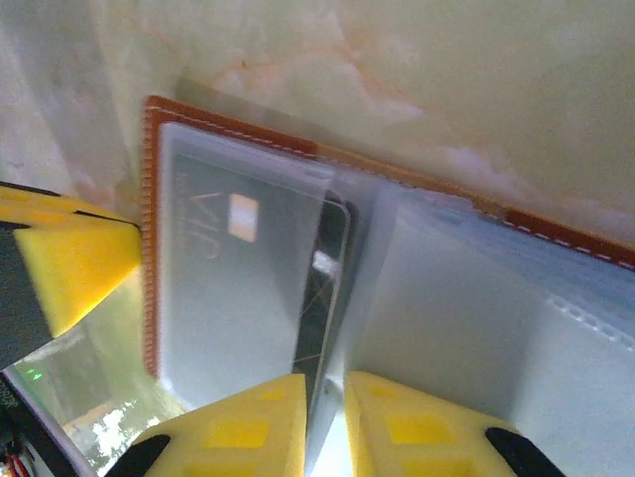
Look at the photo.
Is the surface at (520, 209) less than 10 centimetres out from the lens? yes
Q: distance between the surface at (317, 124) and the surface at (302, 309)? 4.4 centimetres
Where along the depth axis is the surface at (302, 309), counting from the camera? 9.2 centimetres
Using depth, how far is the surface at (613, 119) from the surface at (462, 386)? 5.3 centimetres
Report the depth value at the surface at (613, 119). 6.2 centimetres
